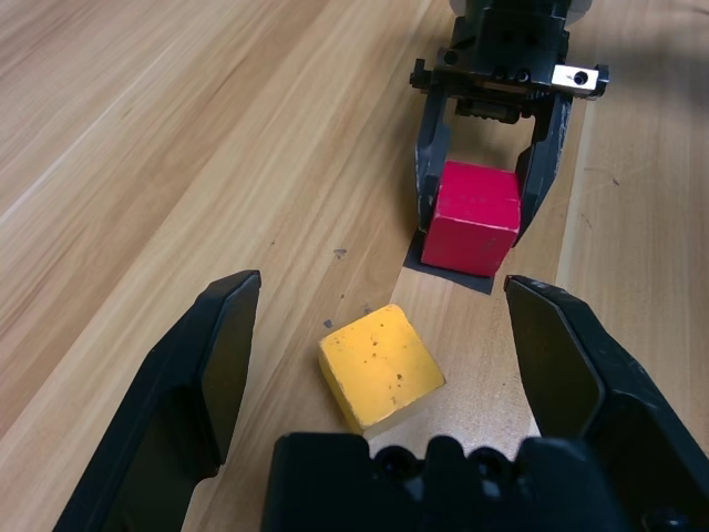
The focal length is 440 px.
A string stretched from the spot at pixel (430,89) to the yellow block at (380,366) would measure one hundred forty-seven millimetres.
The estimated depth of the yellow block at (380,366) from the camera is one hundred seventy-four millimetres.
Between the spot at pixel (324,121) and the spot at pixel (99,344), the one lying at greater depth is the spot at pixel (324,121).
